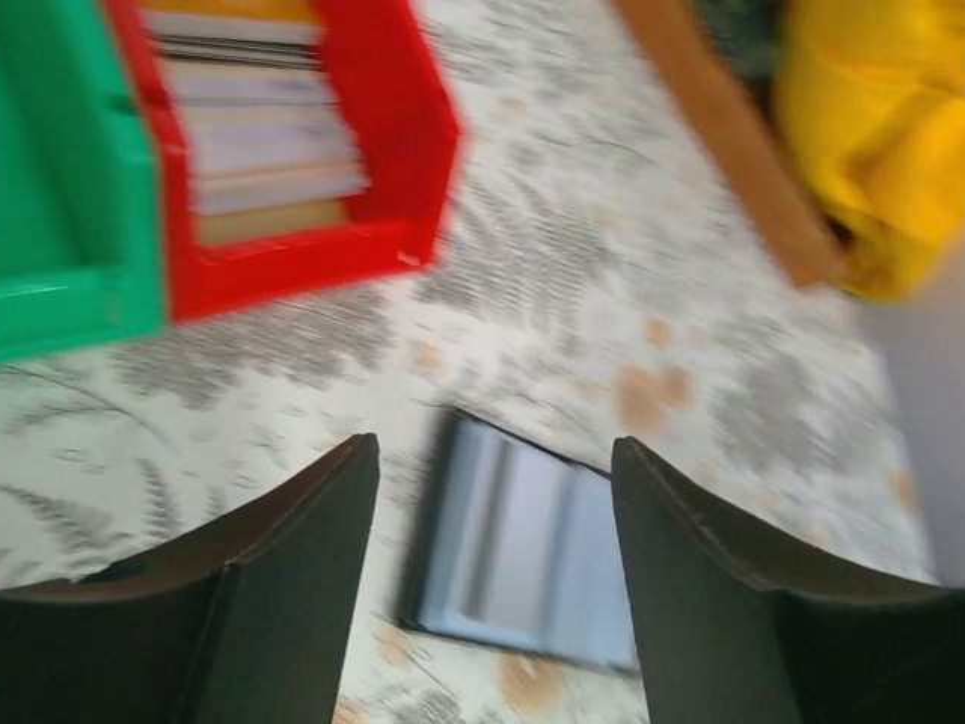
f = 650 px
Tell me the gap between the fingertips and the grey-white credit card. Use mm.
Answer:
182 millimeters
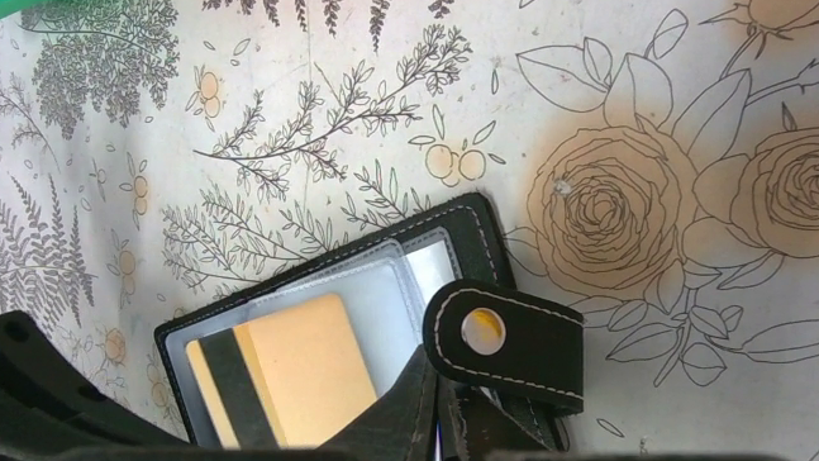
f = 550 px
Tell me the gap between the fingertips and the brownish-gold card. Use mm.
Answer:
63 millimeters
